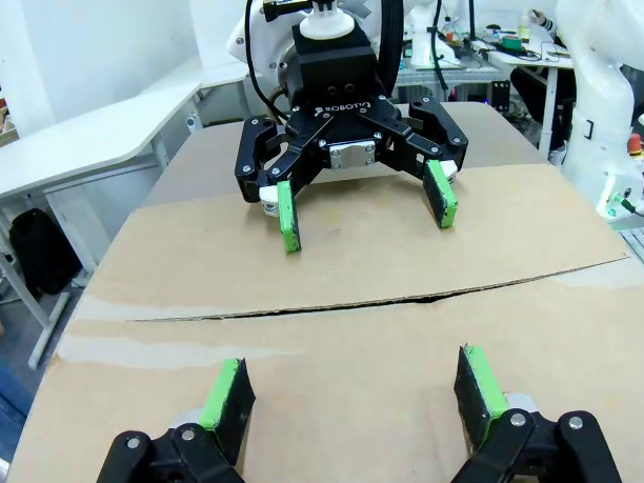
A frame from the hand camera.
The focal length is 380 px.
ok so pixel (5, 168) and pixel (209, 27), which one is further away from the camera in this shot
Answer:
Pixel (209, 27)
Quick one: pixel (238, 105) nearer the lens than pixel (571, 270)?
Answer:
No
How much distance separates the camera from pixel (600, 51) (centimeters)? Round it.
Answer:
45 cm
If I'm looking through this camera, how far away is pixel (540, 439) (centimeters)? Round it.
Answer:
8 cm
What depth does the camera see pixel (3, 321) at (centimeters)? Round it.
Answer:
153 cm
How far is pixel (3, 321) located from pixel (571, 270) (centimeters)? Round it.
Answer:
235 cm
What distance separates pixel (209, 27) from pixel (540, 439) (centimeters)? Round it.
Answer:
195 cm
